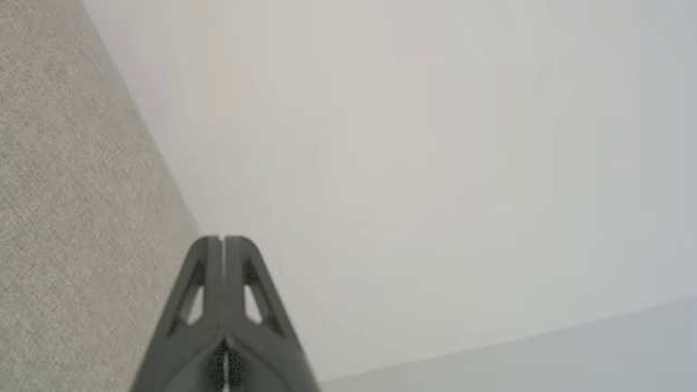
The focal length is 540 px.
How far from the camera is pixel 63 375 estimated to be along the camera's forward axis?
223 millimetres

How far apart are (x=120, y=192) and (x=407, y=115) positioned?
39.0cm

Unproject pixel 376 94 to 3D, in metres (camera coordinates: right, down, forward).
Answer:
(0.031, -0.117, 0.625)

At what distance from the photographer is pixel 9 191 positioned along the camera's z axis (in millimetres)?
218

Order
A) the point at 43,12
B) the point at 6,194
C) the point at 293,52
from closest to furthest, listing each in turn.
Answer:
1. the point at 6,194
2. the point at 43,12
3. the point at 293,52

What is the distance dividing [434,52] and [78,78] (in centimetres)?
39.5

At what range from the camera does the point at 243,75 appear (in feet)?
1.966

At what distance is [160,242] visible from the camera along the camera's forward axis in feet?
1.201

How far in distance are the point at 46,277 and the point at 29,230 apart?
0.024 meters

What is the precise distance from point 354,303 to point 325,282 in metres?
0.056

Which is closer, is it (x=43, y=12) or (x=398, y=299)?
(x=43, y=12)

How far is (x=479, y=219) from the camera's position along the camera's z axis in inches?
28.66

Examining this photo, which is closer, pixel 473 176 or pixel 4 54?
pixel 4 54

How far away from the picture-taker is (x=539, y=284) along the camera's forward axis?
2.601 feet

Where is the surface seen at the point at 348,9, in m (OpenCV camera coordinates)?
(0.001, -0.199, 0.569)

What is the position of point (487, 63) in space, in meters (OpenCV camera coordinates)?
(0.148, -0.145, 0.613)

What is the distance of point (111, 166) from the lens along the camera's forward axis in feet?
1.061

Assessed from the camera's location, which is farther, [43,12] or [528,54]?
[528,54]

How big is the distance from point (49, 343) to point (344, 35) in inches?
17.91

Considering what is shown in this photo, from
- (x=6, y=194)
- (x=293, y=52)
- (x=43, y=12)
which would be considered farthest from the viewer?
(x=293, y=52)

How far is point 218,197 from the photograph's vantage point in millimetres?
689

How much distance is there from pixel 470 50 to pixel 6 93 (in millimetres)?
483

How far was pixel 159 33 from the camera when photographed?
56.2cm
